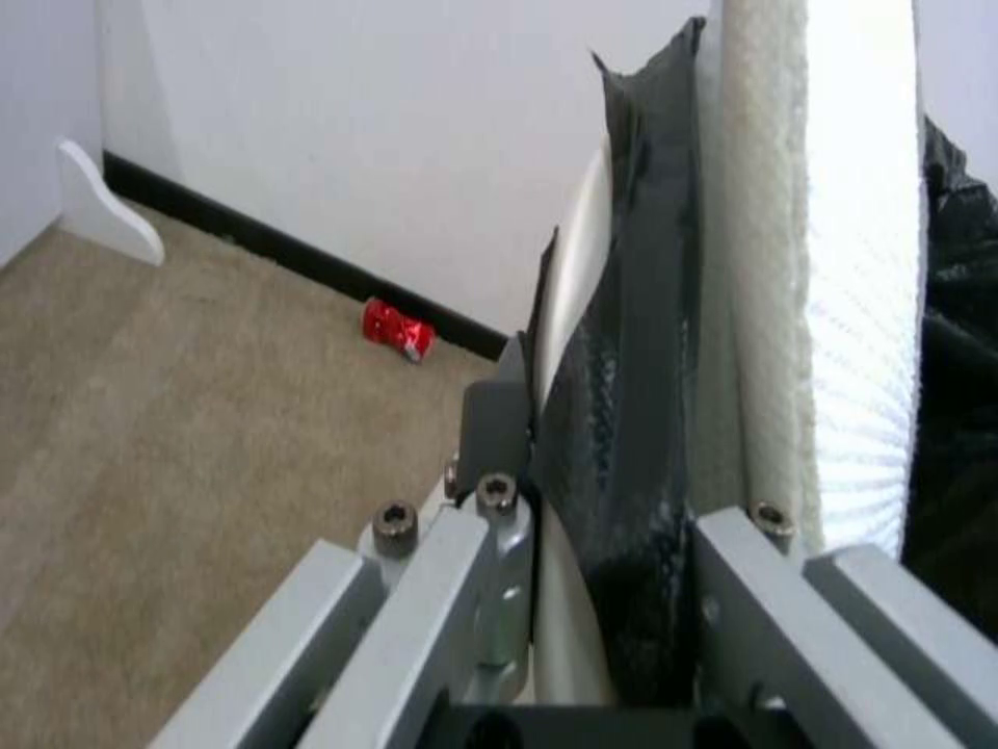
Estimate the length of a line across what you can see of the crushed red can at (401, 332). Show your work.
True size ≈ 13.2 cm
Endpoints: (363, 314), (430, 346)
Size in pixels = sqrt((430 - 363)^2 + (346 - 314)^2) = 74 px
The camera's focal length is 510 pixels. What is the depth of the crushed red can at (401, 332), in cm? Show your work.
Distance from the camera = focal length * true size / size in pixels = 510 * 13.2 / 74 = 91.0 cm
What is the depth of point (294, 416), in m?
0.791
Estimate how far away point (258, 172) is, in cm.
88.7
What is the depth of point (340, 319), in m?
0.951
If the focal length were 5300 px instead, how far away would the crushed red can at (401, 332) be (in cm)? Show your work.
Distance from the camera = focal length * true size / size in pixels = 5300 * 13.2 / 74 = 945.4 cm
